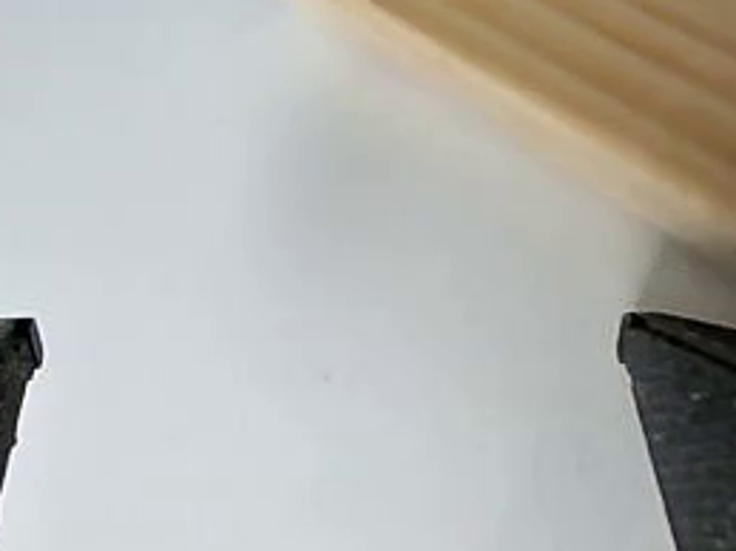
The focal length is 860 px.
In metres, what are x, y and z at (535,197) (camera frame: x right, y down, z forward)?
(0.022, -0.010, 0.117)

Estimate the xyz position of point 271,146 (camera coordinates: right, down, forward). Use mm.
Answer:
(-15, -20, 134)

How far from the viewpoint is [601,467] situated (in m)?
0.101

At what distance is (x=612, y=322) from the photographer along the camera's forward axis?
0.352 feet

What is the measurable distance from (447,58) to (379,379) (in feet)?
0.138

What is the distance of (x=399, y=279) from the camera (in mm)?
119

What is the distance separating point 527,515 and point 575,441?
0.034 ft

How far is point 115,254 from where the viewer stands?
0.138 m

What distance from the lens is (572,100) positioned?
0.093m

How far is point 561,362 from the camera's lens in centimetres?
10.7

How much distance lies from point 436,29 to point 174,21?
2.61 inches

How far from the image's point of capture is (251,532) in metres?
0.113

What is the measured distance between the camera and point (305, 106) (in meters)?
0.135

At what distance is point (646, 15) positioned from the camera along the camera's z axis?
9.2cm

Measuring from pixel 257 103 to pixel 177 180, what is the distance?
18 millimetres

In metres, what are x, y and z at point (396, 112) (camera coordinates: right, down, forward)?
(0.004, -0.024, 0.129)

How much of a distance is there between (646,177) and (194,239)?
0.070 m
